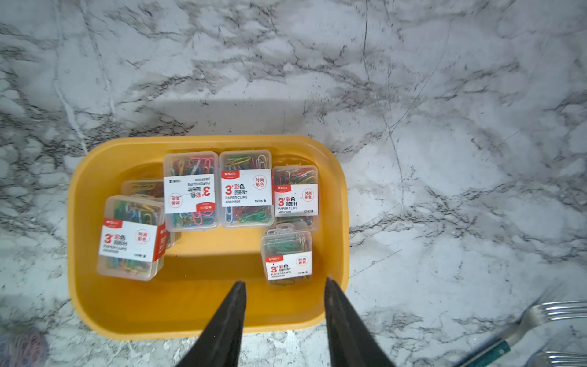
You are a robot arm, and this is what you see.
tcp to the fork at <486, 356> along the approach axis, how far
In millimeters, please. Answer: 76 mm.
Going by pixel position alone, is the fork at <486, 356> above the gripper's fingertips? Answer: No.
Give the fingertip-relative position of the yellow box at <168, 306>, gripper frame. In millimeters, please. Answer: 120 mm to the left, then 114 mm down, then 69 mm forward.
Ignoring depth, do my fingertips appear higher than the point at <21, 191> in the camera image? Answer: No.
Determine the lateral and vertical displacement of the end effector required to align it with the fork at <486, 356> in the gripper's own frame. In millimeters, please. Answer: 247 mm to the right, then 210 mm down.
